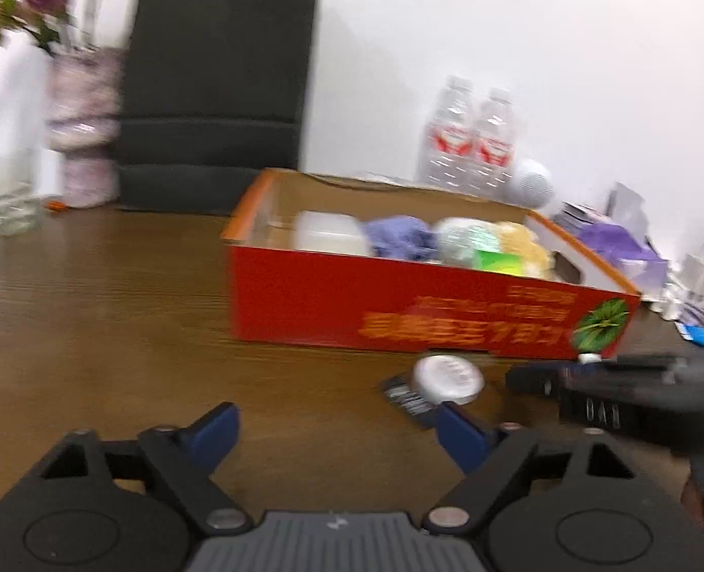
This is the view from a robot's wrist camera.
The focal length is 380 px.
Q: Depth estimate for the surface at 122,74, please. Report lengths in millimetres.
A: 376 mm.
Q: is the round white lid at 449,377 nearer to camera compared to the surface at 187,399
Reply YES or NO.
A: NO.
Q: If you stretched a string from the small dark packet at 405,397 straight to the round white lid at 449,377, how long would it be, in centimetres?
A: 3.2 cm.
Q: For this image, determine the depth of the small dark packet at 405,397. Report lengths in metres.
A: 0.217 m.
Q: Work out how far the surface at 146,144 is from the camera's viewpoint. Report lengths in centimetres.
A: 42.3 cm.
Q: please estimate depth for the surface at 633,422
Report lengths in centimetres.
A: 11.2 cm.
